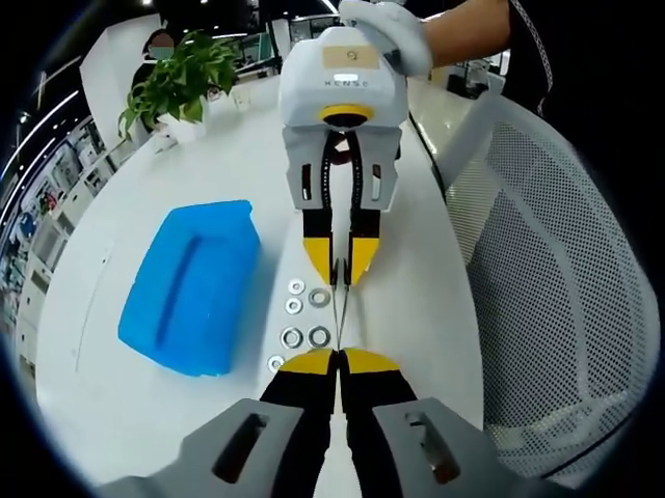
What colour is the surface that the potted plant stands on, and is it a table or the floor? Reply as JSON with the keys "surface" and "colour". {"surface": "table", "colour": "white"}
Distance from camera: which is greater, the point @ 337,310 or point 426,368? The point @ 337,310, it's more distant.
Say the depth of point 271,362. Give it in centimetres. It's about 16.0cm away.
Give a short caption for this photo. Two grippers meeting above metal rings
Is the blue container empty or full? Empty
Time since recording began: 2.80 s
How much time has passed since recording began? 2.80 seconds have passed since recording began.
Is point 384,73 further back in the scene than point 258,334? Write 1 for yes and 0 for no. 0
